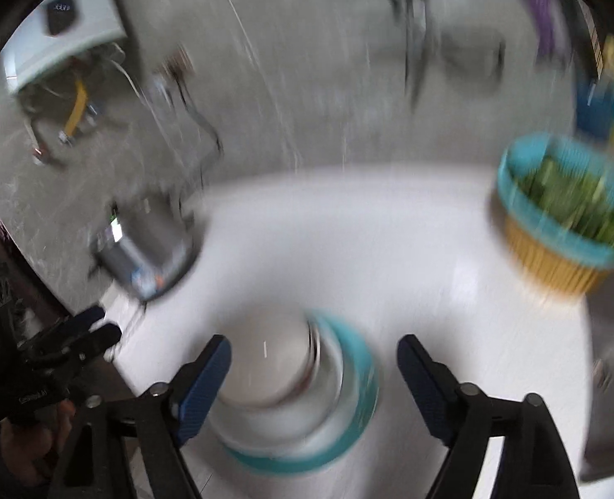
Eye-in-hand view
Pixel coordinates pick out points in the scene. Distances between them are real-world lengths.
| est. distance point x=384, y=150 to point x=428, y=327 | 37.3 cm |
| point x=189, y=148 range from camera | 71.4 cm |
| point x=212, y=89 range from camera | 54.0 cm |
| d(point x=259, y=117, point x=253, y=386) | 57.4 cm |
